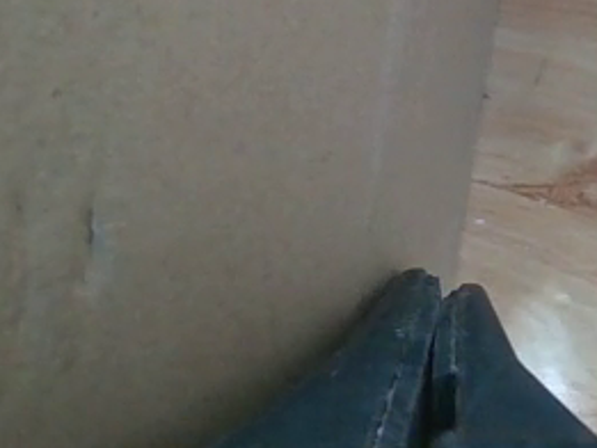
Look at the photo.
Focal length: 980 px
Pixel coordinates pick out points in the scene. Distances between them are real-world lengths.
the point at (463,353)–the point at (579,334) distance: 7 cm
the point at (271,446) range from camera: 9 cm
measured depth of the point at (360,277): 14 cm
farther item, the point at (463,353) vs the point at (579,334): the point at (579,334)
the point at (550,12) distance from lens: 16 cm
camera-to-point at (591,355) distance: 16 cm
